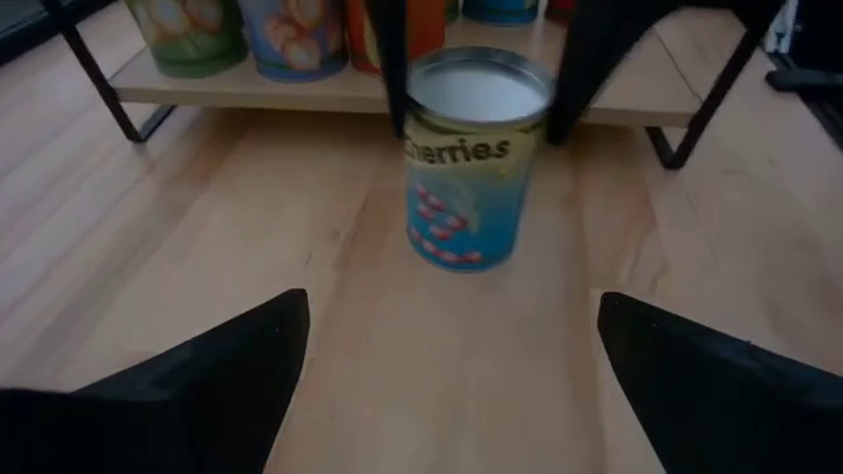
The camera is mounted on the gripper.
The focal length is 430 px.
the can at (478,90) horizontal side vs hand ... right
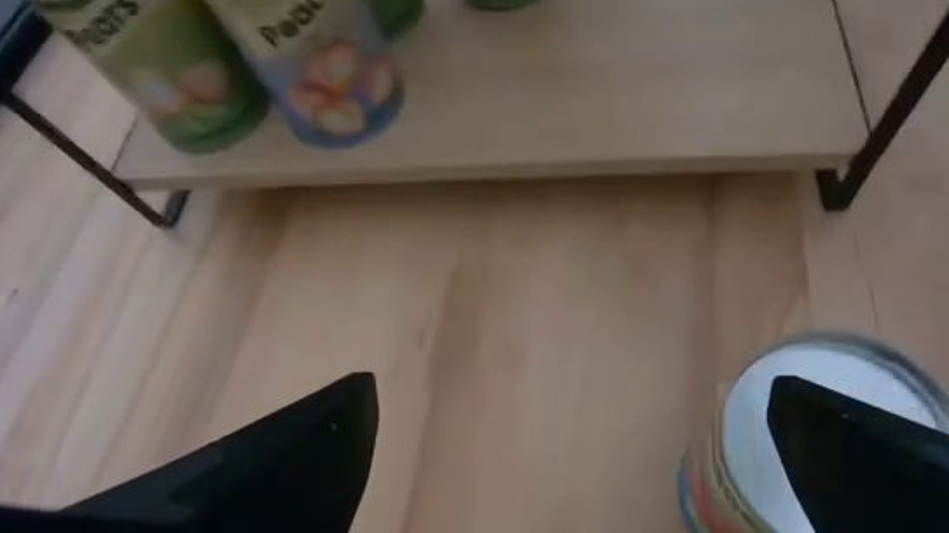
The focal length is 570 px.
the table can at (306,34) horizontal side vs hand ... left
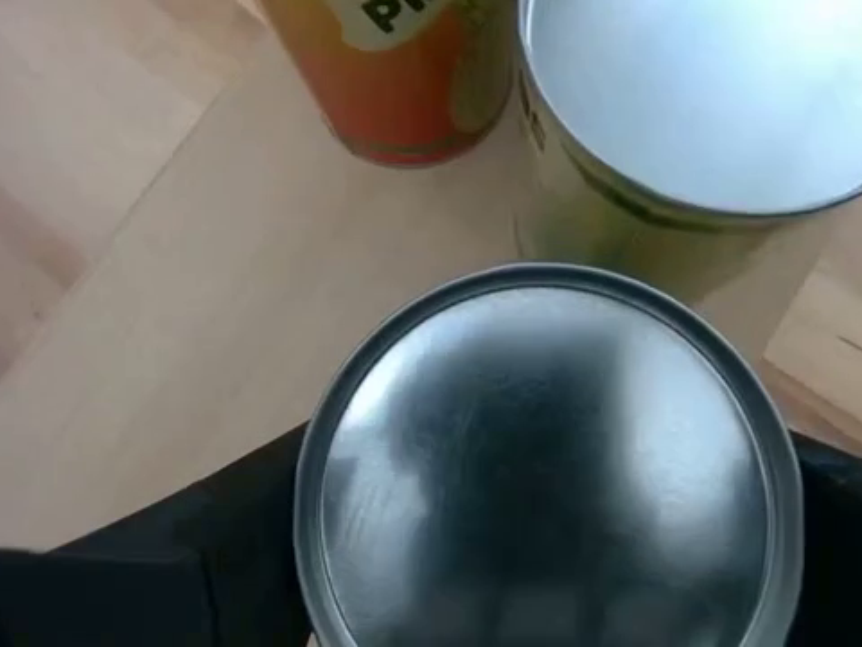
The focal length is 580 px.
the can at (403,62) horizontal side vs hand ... left
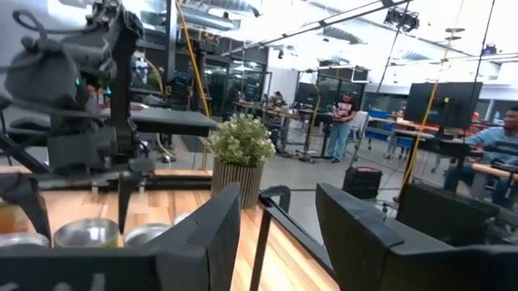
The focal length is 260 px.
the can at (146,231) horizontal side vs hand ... left
